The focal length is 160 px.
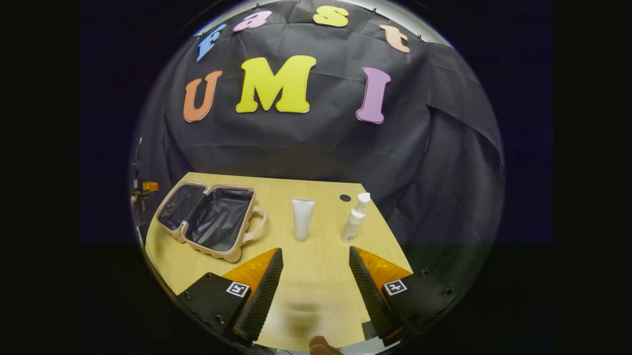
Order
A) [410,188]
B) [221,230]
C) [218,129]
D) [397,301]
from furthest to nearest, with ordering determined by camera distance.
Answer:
[410,188]
[218,129]
[221,230]
[397,301]

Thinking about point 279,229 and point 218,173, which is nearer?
point 279,229

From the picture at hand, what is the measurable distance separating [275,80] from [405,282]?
2.751 feet

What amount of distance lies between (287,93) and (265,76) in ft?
0.515

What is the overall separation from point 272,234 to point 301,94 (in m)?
0.673

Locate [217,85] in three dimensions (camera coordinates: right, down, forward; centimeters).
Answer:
(-46.5, -58.5, 50.7)

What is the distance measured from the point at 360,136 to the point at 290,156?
1.208 feet

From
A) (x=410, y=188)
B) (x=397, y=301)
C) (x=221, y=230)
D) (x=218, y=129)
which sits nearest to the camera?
(x=397, y=301)

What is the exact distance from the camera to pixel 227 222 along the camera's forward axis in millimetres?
473

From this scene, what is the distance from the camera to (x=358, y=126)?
721mm

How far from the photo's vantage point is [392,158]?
2.786 feet

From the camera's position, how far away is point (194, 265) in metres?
0.329

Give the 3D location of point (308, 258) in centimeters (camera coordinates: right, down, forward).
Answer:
(-1.8, 22.5, 45.0)

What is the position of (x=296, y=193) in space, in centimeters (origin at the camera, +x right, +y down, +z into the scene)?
(-7.9, 0.4, 74.0)

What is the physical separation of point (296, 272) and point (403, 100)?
1007 millimetres

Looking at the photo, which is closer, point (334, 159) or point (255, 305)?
point (255, 305)

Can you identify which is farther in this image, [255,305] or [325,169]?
[325,169]

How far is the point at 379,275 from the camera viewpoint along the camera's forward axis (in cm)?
9.6

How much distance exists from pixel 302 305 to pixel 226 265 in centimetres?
24.5

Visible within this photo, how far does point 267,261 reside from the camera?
0.401ft

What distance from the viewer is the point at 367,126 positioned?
72.3 cm

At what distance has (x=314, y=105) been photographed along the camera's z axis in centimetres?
64.4

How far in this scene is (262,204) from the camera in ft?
2.079
